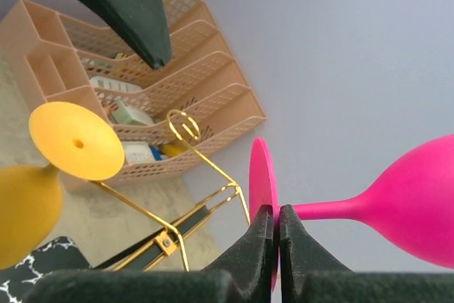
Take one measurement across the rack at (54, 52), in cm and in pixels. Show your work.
Real span ≈ 42.7 cm
Edges: (18, 83), (241, 70)
Apparent span = √((241 − 18)² + (83 − 70)²) = 223 px
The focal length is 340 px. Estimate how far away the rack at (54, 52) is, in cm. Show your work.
Depth = focal length × real span / apparent span = 340 × 42.7 / 223 = 65.1 cm
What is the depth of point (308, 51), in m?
0.748
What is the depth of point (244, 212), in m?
0.830
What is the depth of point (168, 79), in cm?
72.6
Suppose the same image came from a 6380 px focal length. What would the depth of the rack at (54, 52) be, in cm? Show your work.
Depth = focal length × real span / apparent span = 6380 × 42.7 / 223 = 1221.6 cm
